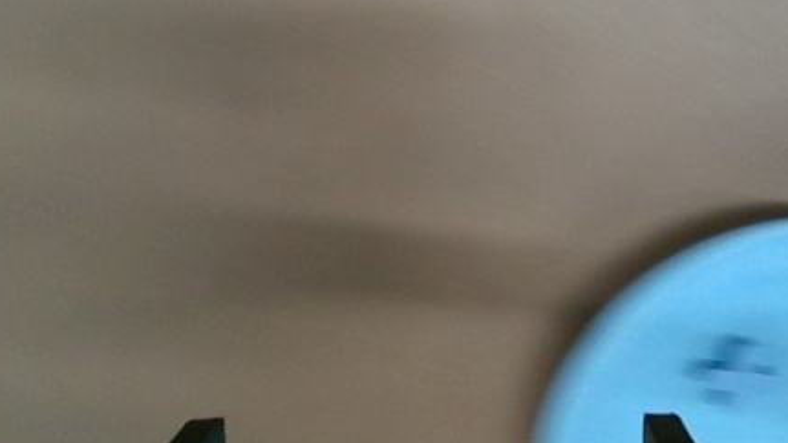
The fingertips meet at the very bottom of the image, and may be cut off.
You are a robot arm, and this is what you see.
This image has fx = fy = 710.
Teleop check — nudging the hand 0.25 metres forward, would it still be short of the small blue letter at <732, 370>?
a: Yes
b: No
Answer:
b: No
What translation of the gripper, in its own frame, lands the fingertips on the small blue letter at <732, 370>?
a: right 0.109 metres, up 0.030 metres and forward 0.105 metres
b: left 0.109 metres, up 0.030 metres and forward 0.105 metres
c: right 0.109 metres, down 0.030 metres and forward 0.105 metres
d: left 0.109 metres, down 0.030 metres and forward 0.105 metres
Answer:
c: right 0.109 metres, down 0.030 metres and forward 0.105 metres
